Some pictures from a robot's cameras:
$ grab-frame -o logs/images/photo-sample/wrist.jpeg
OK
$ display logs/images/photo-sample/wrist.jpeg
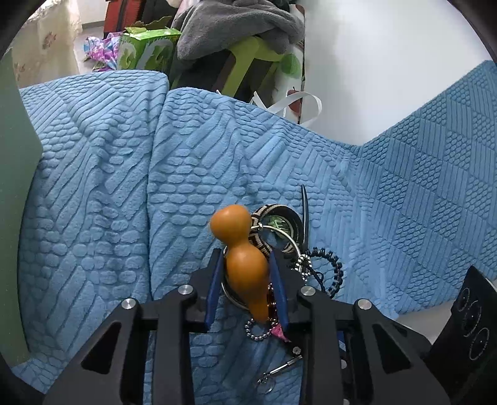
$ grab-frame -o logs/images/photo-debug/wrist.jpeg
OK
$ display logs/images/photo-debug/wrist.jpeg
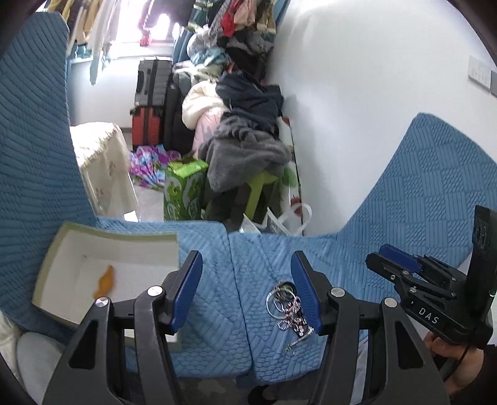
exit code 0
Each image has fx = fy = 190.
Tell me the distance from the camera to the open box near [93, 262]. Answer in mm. 299 mm
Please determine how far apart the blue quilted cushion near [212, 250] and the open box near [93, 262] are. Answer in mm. 277 mm
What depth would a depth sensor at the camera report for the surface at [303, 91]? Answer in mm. 868 mm
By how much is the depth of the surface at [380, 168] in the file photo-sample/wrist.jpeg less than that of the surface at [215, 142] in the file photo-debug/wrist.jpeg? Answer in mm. 501 mm
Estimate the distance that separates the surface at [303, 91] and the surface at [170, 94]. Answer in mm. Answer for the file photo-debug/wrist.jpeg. 940 mm
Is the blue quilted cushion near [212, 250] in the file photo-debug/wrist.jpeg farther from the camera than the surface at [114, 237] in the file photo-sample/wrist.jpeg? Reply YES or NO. YES
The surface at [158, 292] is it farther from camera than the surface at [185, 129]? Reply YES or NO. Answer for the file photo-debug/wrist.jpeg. NO
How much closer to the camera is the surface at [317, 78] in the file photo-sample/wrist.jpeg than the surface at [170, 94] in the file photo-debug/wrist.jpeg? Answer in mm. 654 mm
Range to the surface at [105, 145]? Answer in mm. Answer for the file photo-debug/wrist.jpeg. 496 mm
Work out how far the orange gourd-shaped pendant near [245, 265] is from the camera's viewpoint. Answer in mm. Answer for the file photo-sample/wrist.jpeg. 111 mm
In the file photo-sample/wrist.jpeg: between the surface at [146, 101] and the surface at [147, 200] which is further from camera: the surface at [146, 101]
